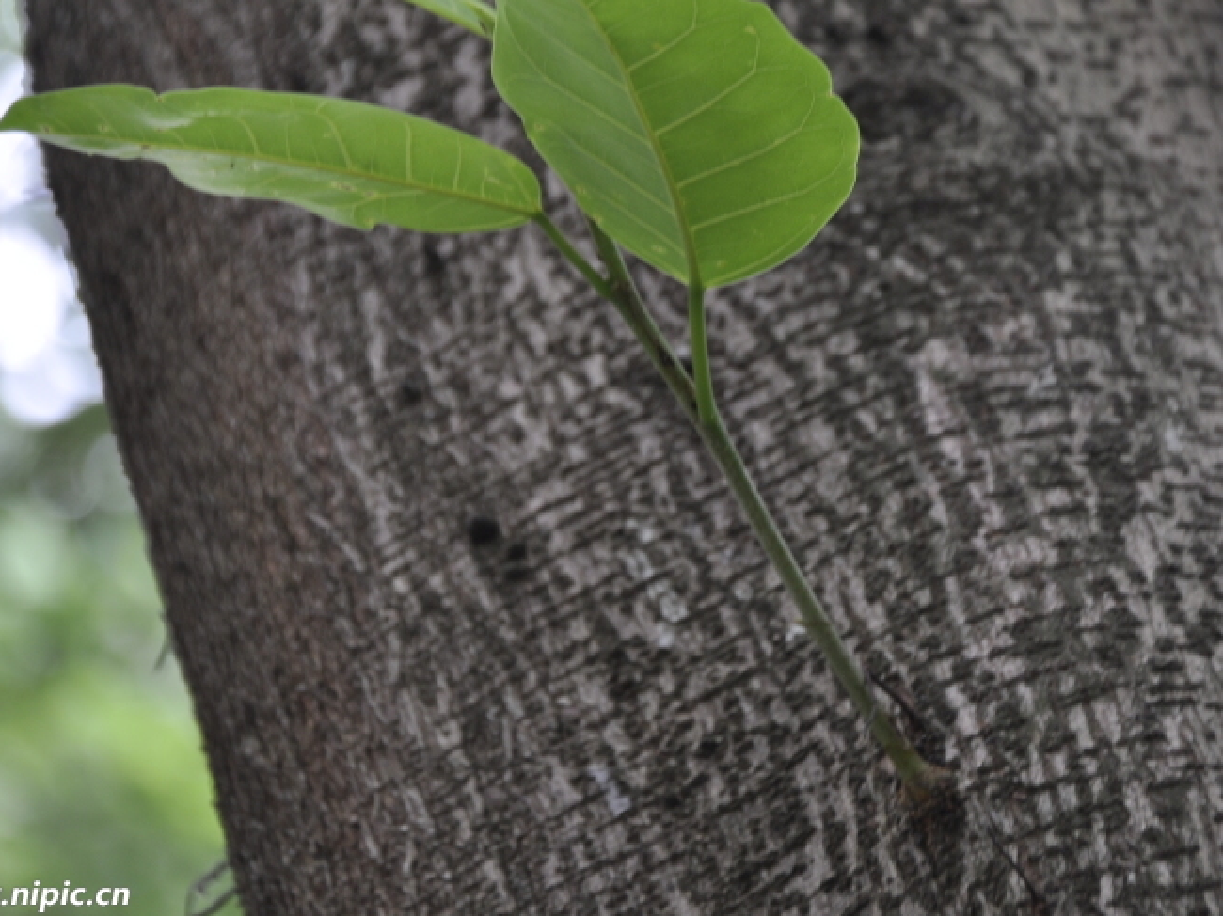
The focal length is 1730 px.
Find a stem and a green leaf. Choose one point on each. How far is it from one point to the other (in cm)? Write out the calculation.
Stem: at (746, 489), depth ≈ 27.5 cm
Green leaf: at (290, 153), depth ≈ 28.5 cm
Offset in the image plane ≈ 9.2 cm
Depth offset = 28.5 − 27.5 = 1.0 cm
Distance = √(offset in the image plane² + depth offset²) = √(9.2² + 1.0²) = 9.3 cm
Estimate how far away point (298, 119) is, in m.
0.28
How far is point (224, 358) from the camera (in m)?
0.42
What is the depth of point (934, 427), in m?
0.36
